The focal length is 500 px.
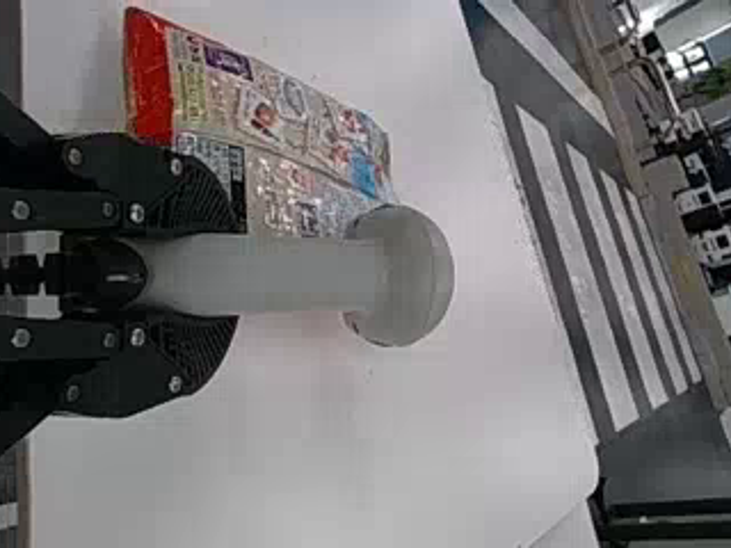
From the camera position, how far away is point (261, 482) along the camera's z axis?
28.0cm

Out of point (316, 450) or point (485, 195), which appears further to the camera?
point (485, 195)

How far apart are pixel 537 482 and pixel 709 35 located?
14.778 metres

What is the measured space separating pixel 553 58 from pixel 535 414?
5.197 m

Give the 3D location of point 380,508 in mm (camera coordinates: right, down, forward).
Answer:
(10, 159, 336)

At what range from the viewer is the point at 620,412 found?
2.977 meters

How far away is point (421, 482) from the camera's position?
37.1 cm

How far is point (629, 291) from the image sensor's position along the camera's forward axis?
4134mm

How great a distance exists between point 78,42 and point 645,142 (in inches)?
297.65

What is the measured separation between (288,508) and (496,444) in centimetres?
24.1

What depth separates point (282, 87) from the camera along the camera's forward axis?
1.075ft

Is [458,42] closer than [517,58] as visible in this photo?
Yes

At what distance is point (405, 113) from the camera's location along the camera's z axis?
54.1 cm

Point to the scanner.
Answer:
(288, 275)

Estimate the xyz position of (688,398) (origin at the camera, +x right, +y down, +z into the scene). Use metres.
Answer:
(3.047, 1.176, 4.493)

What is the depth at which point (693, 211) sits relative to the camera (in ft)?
25.838

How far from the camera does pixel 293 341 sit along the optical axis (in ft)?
1.072

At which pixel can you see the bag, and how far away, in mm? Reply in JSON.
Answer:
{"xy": [277, 126], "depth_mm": 314}

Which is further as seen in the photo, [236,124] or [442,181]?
[442,181]
